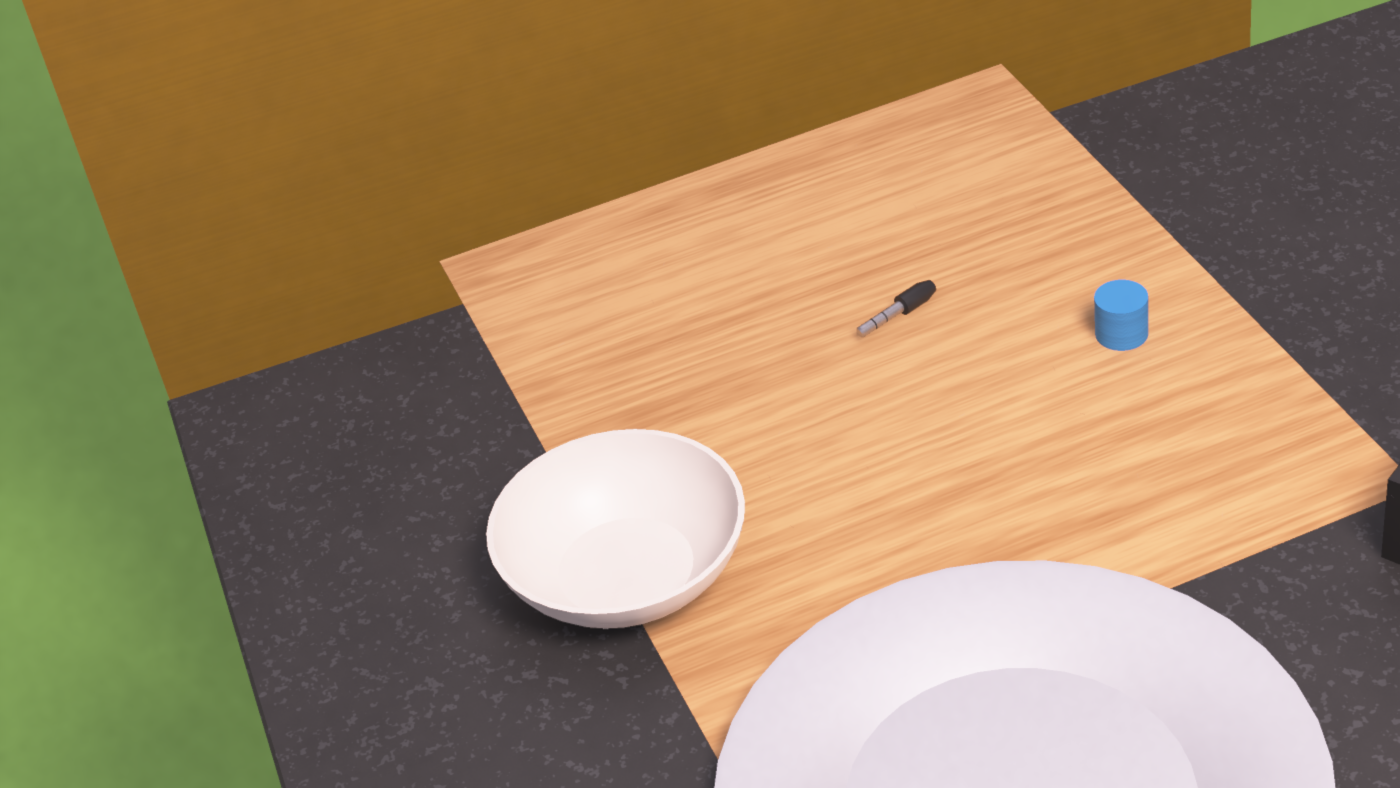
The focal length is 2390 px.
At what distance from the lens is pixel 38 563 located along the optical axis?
7.147 ft

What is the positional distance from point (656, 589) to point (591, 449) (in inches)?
3.25

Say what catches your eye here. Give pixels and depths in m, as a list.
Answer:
- cylinder (1121,315): 1.202 m

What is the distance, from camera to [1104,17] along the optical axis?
5.745ft

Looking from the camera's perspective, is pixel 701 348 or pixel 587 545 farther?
pixel 701 348

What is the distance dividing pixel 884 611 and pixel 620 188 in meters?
0.670

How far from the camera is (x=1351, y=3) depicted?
257.4cm

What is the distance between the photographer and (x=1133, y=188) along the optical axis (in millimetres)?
1316

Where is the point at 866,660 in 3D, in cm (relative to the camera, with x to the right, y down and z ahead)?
(7.4, 11.9, 106.8)

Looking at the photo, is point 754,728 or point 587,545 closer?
point 754,728

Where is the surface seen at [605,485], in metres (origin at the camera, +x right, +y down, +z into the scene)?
(-0.046, 0.045, 1.170)

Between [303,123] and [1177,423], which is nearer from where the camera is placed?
[1177,423]

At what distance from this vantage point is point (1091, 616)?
1.070m

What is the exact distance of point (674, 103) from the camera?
1665 millimetres

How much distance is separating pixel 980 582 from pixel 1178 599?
0.292ft

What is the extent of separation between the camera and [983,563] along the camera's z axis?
1096 millimetres

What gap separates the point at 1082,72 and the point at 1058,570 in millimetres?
768

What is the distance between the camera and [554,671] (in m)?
1.103
